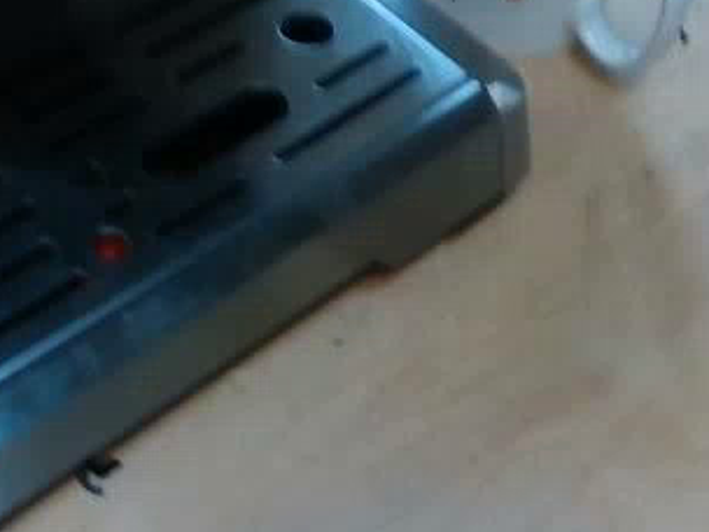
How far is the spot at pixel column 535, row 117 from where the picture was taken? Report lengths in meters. The spot at pixel column 535, row 117 sits about 0.566 meters away.
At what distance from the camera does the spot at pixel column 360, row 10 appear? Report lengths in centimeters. Maybe 50.9 centimeters.
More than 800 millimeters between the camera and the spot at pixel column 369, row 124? no
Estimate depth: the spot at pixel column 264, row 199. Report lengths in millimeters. That's 451 millimeters.
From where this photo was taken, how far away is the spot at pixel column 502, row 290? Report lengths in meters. Approximately 0.508 meters.
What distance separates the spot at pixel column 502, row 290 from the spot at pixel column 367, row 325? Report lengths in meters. They're about 0.053 meters apart.
